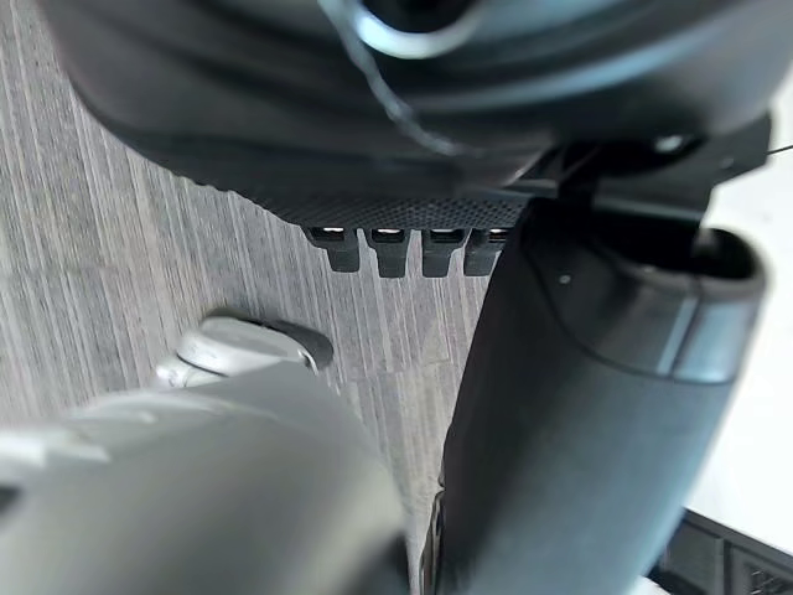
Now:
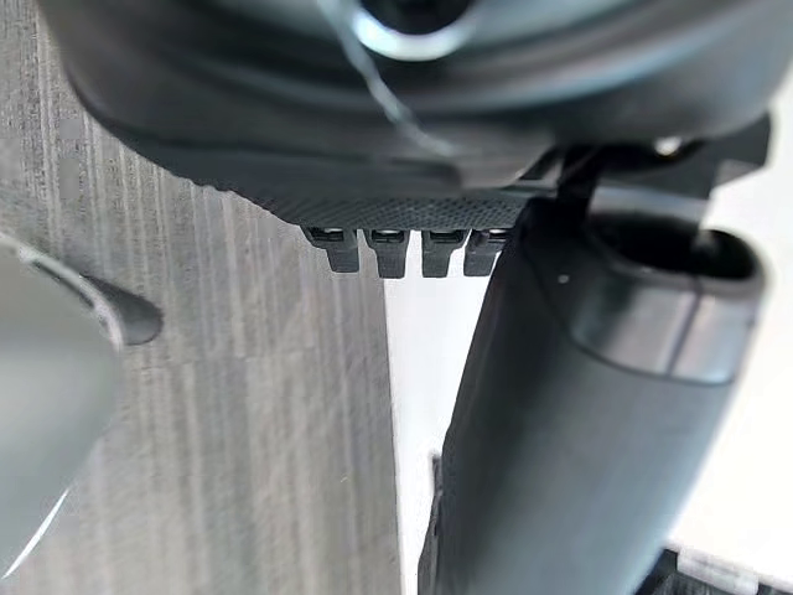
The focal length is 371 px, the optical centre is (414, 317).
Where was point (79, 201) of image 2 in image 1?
[266, 259]
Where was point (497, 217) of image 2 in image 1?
on the gripper
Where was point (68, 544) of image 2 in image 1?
hidden
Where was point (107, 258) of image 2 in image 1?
[288, 302]
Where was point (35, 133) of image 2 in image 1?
[226, 207]
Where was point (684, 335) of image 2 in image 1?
moved
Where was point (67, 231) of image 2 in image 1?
[260, 285]
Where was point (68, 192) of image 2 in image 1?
[257, 253]
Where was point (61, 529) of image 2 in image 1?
hidden
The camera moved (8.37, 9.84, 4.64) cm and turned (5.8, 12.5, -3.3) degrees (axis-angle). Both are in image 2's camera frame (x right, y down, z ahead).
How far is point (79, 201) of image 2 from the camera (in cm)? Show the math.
In image 1: (266, 259)
Lens distortion: small
Without the rotation = (266, 259) rotated by (-5.8, -12.5, 3.3) degrees = (167, 281)
Parallax in x = 167 - 79 = 88 px
Pixels from centre = 167 - 414 = -247 px
Depth = (focal length * move right - pixels from centre * move ahead) / parallax = (371 * 8.37 - (-247) * 4.64) / 88 = (3105.27 - (-1146.08)) / 88 = 4251.35 / 88 = 48.3 cm
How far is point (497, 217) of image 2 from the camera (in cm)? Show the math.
In image 1: it moves with the camera, so can't triangulate
Estimated depth: about 7.8 cm
